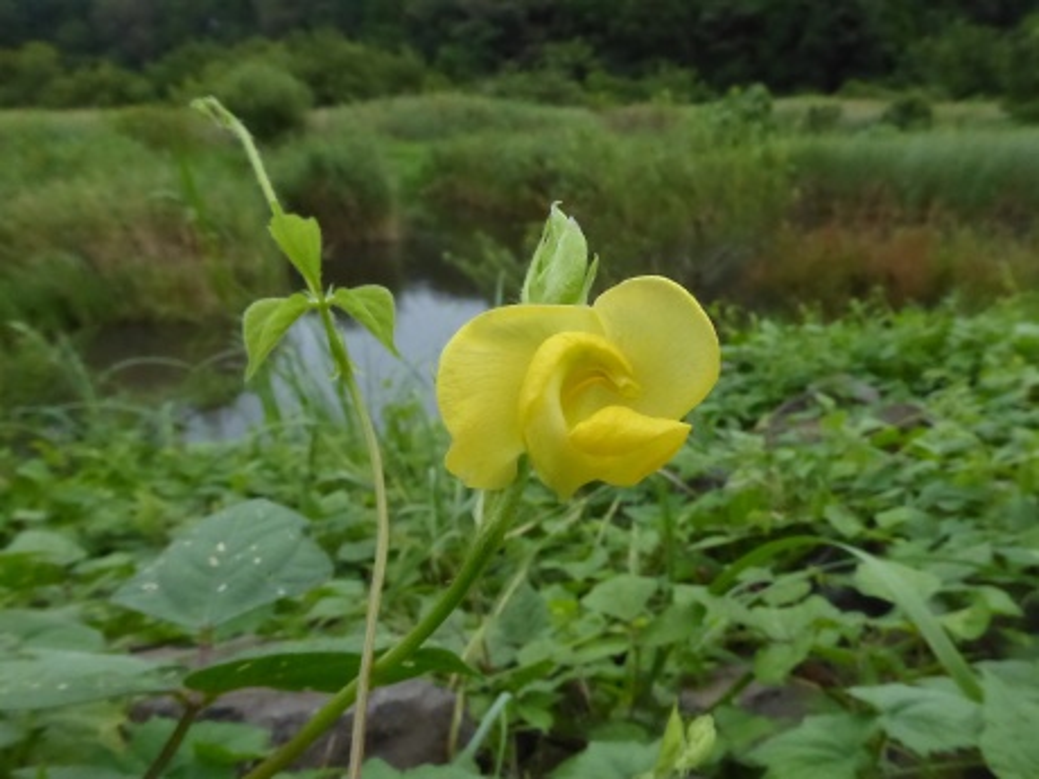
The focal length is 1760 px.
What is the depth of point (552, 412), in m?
0.206
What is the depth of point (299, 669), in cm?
24.9
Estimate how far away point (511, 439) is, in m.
0.209
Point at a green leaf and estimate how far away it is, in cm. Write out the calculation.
Position in the image: (312, 669)
Endpoints: (186, 678), (475, 671)
Span in pixels = sqrt((475 - 186)^2 + (678 - 671)^2) = 289 px
Physical span: about 4.1 cm
Depth = focal length * physical span / span in pixels = 1760 * 4.1 / 289 = 25.0 cm
